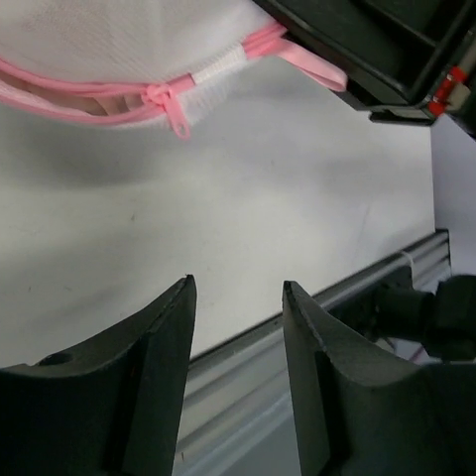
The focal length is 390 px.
Question: Are my finger tips less than 8 inches off from the bag at (114,63)?
Answer: Yes.

Question: Looking down the gripper's axis, how far ahead of the tips is the white netting at (66,40)? (Unit: inches) Round it. Number only.
Answer: 2

Question: Estimate the left/right move needed to align the gripper with the white netting at (66,40). (Unit: inches) Round it.
Answer: left 2

